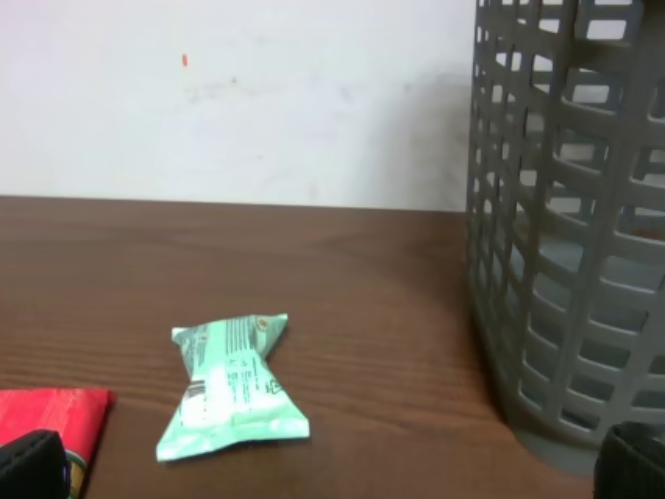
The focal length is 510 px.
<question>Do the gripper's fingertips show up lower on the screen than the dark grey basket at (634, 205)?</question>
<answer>Yes.</answer>
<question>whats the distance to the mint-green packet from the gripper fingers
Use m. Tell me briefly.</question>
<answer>0.210 m, roughly.</answer>
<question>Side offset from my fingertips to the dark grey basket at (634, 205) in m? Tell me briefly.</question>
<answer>0.129 m to the right, roughly.</answer>
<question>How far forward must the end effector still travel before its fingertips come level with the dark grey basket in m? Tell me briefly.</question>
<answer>The dark grey basket: 0.118 m.</answer>
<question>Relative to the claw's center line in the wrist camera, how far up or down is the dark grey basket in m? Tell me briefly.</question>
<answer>A correction of 0.013 m up.</answer>
